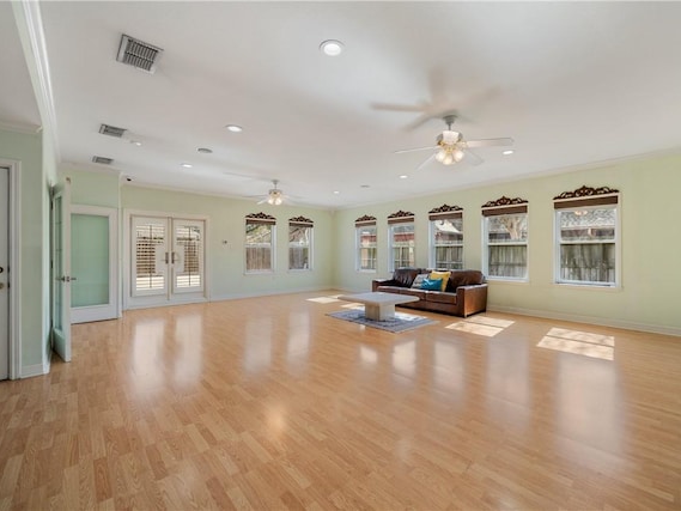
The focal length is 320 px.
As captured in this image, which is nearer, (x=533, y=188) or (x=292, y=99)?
(x=292, y=99)

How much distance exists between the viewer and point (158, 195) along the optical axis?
7368 millimetres

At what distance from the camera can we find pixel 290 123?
3.75 meters

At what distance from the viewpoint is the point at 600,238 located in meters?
5.26

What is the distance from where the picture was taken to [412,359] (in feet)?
12.0

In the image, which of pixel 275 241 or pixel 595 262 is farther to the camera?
pixel 275 241

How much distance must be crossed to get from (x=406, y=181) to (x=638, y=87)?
4.06 metres

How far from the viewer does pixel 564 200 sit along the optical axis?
5548 millimetres

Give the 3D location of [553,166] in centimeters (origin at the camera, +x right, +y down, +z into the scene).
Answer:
(371, -154, 543)

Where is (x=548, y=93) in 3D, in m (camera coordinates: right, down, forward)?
(1.95, -1.51, 2.92)

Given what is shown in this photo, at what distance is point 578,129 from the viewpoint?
3.76 meters

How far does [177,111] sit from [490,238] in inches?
235

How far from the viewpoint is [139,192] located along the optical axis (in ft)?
23.5

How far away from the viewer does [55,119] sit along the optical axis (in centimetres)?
382

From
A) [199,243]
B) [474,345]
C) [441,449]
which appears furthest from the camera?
[199,243]

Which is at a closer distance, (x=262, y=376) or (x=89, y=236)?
(x=262, y=376)

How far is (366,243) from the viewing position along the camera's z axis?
31.6 feet

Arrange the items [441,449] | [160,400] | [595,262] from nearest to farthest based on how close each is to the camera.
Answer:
[441,449], [160,400], [595,262]

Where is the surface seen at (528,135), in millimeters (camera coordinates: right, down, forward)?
(2386, -1515, 3978)

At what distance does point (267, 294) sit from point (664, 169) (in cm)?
852

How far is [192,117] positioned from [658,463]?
4803 mm

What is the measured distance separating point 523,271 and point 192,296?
7.33 m

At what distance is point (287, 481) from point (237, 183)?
20.4 feet
